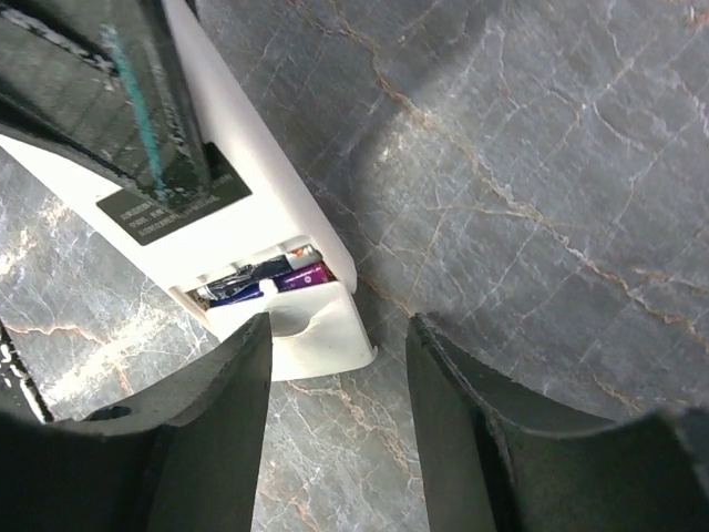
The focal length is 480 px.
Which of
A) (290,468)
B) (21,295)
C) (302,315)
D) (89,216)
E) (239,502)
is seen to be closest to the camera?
(239,502)

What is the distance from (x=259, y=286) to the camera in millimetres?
142

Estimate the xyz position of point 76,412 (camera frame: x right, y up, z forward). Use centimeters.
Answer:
(-12.2, -6.5, 20.6)

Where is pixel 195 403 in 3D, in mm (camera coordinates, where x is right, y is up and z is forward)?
(-26, -23, 78)

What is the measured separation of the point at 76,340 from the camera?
20.2cm

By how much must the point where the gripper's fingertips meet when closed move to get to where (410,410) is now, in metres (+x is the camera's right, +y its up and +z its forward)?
(0.023, -0.031, 0.011)

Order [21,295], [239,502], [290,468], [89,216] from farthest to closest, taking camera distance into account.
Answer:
[21,295], [290,468], [89,216], [239,502]

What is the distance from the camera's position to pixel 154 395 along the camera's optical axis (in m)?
0.083

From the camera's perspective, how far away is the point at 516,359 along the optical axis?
5.82 inches

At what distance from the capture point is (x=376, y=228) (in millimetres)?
157

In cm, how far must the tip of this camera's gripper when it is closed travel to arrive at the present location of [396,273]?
2.5

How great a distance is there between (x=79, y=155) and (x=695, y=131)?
0.152 meters

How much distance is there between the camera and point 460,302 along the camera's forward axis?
15.1cm

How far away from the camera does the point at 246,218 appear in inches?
4.92

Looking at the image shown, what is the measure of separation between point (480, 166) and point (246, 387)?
93mm

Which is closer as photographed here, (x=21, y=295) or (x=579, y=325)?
(x=579, y=325)

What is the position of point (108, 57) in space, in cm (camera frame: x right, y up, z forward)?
(-4.6, 3.9, 8.8)

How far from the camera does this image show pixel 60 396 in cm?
20.8

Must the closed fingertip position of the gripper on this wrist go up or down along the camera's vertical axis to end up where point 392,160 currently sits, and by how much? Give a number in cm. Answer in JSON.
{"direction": "up", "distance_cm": 5.1}

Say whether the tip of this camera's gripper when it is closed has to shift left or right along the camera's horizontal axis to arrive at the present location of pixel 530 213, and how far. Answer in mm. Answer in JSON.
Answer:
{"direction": "right", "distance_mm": 57}

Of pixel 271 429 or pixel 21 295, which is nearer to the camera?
pixel 271 429

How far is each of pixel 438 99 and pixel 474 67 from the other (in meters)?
0.014

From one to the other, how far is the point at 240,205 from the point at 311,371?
65 mm

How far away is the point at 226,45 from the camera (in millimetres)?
166

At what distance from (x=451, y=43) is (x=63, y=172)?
0.113 meters

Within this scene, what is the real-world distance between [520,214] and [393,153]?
0.141 ft

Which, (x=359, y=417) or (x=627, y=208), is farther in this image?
(x=359, y=417)
